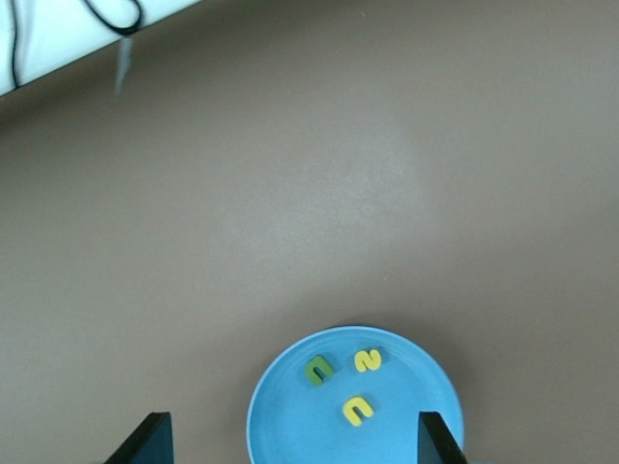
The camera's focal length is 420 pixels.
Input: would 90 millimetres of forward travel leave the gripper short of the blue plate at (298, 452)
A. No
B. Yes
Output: B
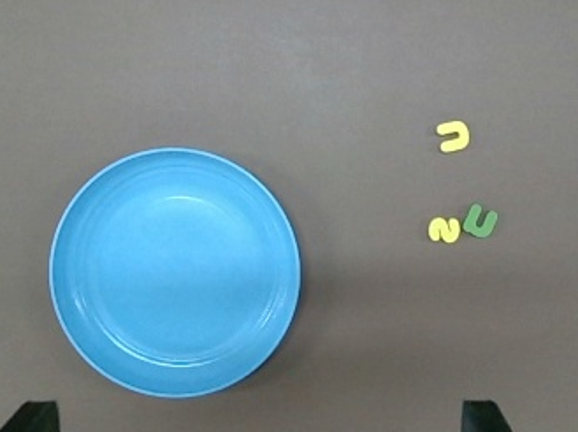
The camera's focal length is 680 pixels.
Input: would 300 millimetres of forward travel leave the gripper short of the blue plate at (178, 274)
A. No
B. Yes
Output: B
